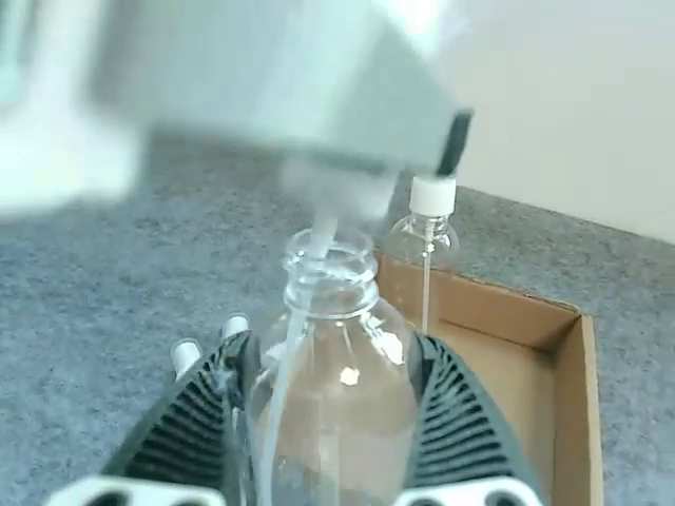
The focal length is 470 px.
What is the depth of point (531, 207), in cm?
46.2
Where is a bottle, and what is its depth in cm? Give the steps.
Location: (423, 242)
Edge pixels: (385, 243), (456, 259)
Apparent span = √((456 − 385)² + (259 − 243)²) = 73 px
Real span ≈ 4.1 cm
Depth = focal length × real span / apparent span = 470 × 4.1 / 73 = 26.4 cm
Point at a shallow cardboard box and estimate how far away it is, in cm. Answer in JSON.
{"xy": [528, 345], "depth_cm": 31.6}
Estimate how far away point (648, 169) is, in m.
0.413
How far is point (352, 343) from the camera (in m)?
0.097
